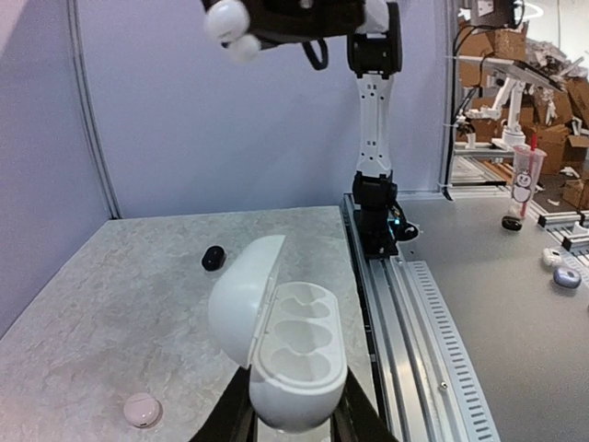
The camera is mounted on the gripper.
Range to the surface at 474,16, in millimeters? Leave out the unit. 613
farther from camera: the surface at 515,254 or the surface at 274,164? surface at 274,164
Which is further into the scene, the surface at 431,293 or the surface at 96,40? surface at 96,40
how far away is the surface at 490,107 from the camera in this shot
(Unit: millimeters) Leave out the unit. 1080
Find the distance between the surface at 274,164 and the surface at 452,49. (Unit: millimeters) Leave out the unit. 568
